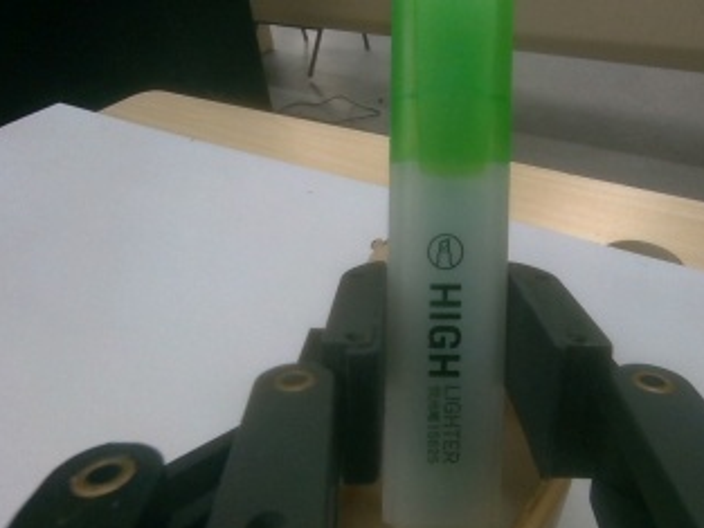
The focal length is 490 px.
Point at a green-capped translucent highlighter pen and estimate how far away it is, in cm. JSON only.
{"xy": [450, 48], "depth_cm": 8.6}
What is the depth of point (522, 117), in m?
1.803
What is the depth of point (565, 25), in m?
1.326
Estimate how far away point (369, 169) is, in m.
0.395
